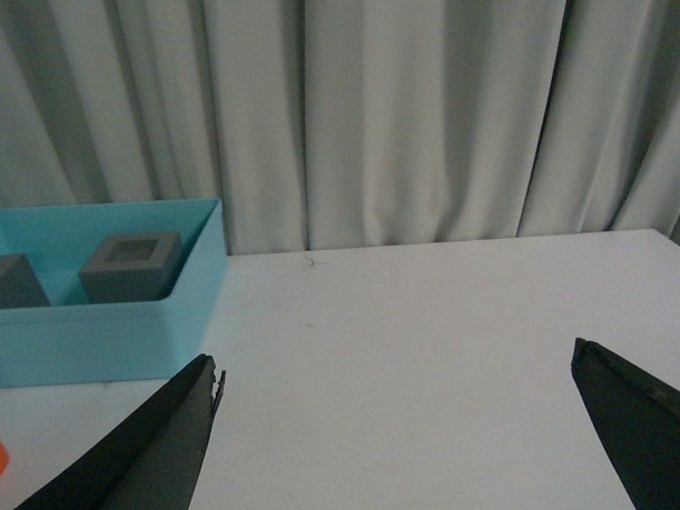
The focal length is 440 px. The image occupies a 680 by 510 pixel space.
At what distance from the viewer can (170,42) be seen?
1.618 ft

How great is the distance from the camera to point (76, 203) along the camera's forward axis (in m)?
0.605

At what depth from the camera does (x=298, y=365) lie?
1.543 ft

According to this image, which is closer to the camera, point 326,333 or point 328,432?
point 328,432

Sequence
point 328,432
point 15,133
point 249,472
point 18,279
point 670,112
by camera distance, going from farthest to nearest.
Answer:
point 670,112 > point 15,133 > point 18,279 > point 328,432 > point 249,472

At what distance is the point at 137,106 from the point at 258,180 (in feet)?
0.569

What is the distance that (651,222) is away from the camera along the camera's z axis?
0.693 metres

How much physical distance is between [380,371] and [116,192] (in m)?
0.417

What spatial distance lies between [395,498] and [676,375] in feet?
1.047

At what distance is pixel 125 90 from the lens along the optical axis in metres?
0.528

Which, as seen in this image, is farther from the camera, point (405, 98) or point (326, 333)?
point (405, 98)

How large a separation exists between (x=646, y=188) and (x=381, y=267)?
0.412 metres

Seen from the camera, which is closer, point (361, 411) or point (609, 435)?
point (609, 435)

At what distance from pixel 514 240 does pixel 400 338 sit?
0.297 metres

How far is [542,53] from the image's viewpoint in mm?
529

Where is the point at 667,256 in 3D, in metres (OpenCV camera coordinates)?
(0.472, 0.002, 0.633)

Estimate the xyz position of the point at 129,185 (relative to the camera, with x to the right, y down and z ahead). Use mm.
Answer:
(-280, -93, 588)

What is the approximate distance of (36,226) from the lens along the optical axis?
59.7cm

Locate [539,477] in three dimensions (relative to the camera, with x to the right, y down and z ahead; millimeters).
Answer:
(160, 179, 352)

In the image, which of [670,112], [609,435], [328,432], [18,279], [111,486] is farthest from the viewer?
[670,112]

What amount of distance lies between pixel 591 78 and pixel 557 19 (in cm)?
9.2

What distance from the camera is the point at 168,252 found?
1.666 feet

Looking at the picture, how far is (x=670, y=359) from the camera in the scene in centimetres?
45.9
